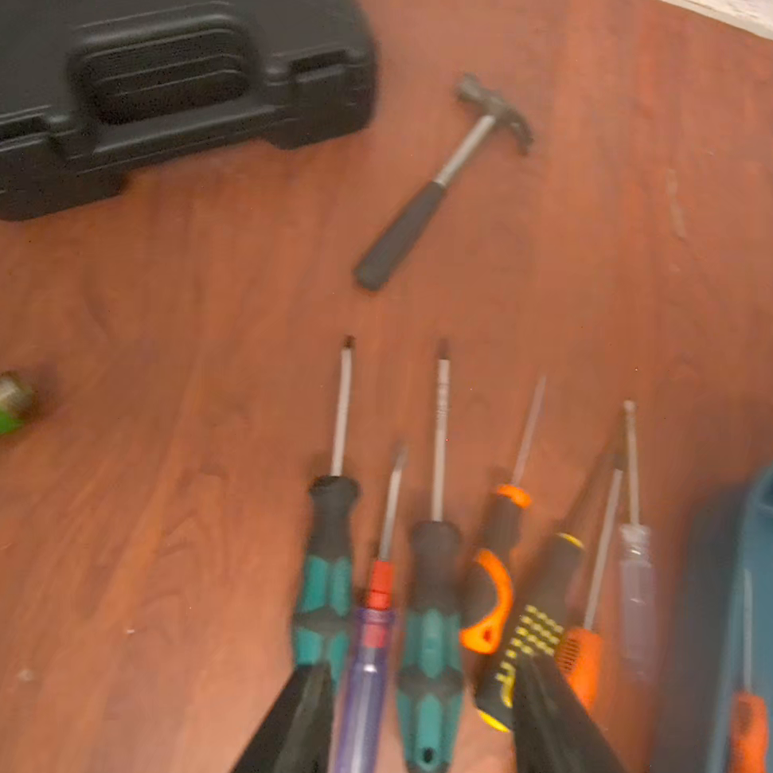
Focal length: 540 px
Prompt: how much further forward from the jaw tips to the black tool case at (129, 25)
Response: The black tool case at (129, 25) is 11 in ahead.

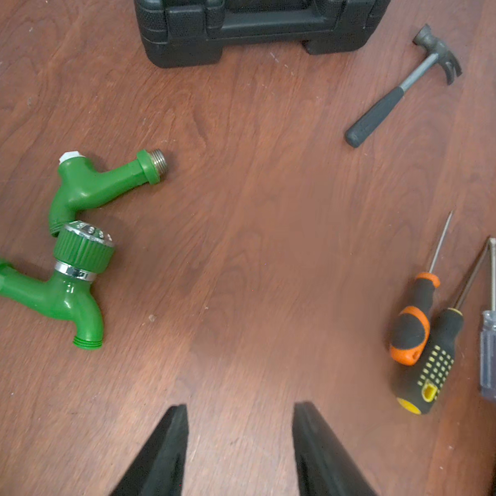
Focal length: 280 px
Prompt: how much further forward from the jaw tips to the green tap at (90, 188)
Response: The green tap at (90, 188) is 6 in ahead.

